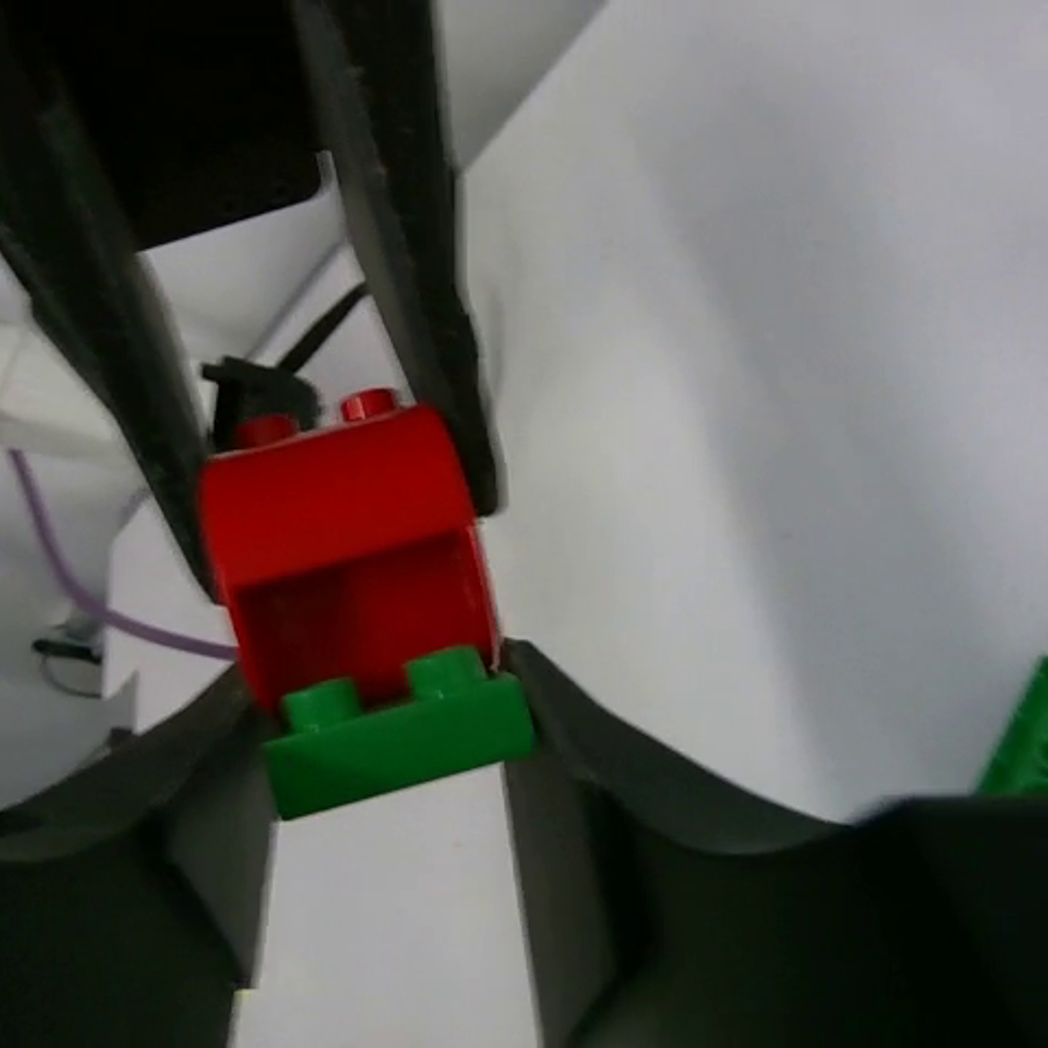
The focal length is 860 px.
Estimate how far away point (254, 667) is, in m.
0.108
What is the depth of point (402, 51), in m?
0.108
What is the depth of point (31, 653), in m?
1.350
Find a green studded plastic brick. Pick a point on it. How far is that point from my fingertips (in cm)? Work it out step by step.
Where the fingertips would meet: pixel (390, 659), depth ≈ 14.9 cm
Green studded plastic brick: pixel (466, 719), depth ≈ 10.2 cm
Forward = object depth − fingertip depth = 10.2 − 14.9 = -4.7 cm
Right of the fingertips ≈ 1.0 cm
Down from the fingertips ≈ 0.0 cm
Distance = √(forward² + right² + down²) = √((-4.7)² + 1.0² + 0.0²) = 4.8 cm
